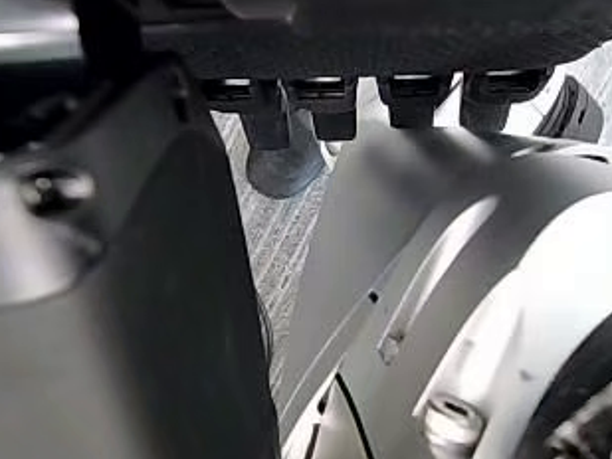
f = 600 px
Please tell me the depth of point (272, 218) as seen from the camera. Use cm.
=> 63.5
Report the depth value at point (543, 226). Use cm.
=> 7.4
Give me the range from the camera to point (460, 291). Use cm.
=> 7.8
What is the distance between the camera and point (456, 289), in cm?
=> 7.9
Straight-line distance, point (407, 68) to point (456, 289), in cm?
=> 3.5
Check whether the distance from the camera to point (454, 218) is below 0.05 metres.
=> Nope
